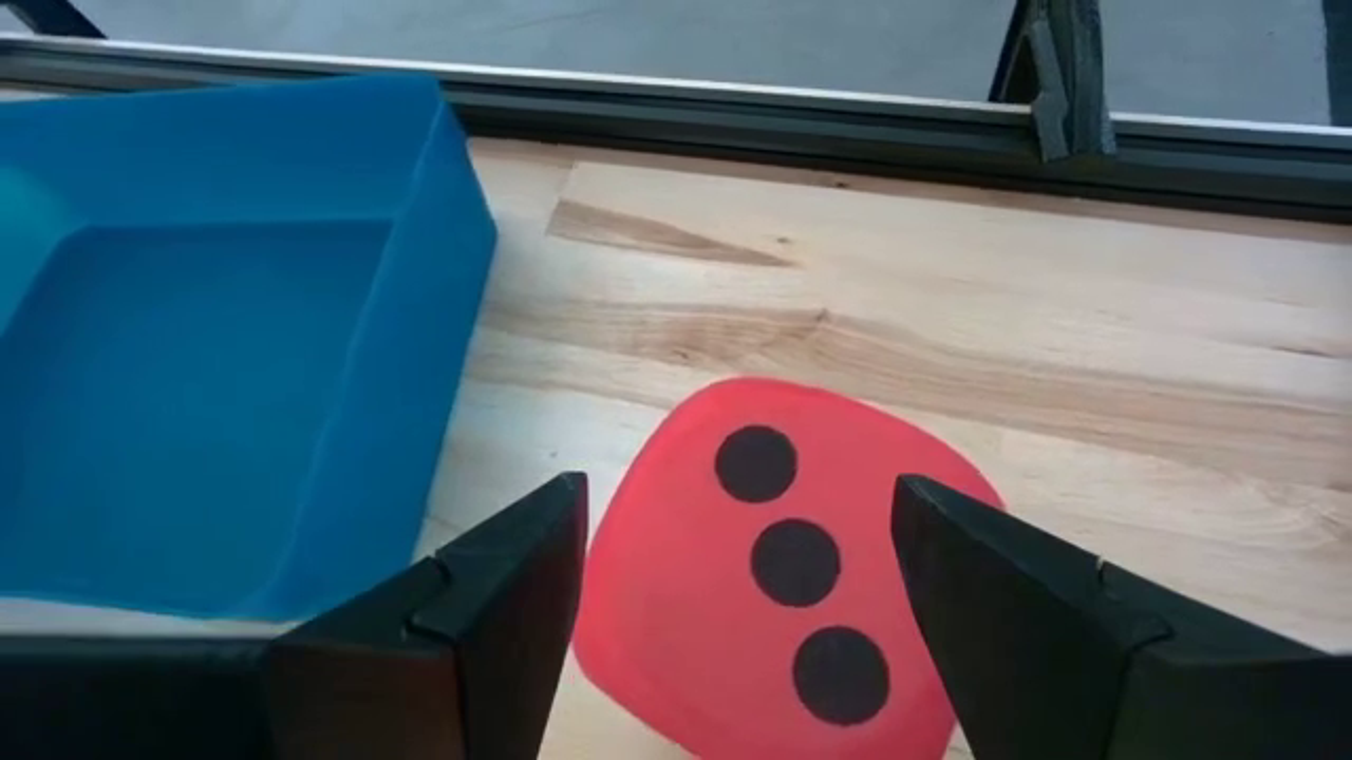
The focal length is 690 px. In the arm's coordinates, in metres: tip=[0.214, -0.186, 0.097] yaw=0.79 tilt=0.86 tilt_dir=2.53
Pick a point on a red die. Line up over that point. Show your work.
Red die: at (748, 640)
Going straight down, the gripper lands at: (760, 549)
Offset right in the picture ≈ -0.004 m
Offset up in the picture ≈ -0.016 m
Picture right, in the arm's axes = (cos(yaw), sin(yaw)) = (cos(0.79), sin(0.79)) = (0.704, 0.710)
Picture up, in the arm's axes = (-sin(yaw), cos(yaw)) = (-0.710, 0.704)
Move = offset right × picture right + offset up × picture up = -0.004 × (0.704, 0.710) + (-0.016) × (-0.710, 0.704) = (0.009, -0.014) m
Goal = tip + move = (0.214, -0.186) + (0.009, -0.014) = (0.223, -0.200) m
Distance to move = √(0.009² + (-0.014)²) = 0.017 m
Lined up to begin with (within 0.02 m)? 0.017 < 0.02, so yes
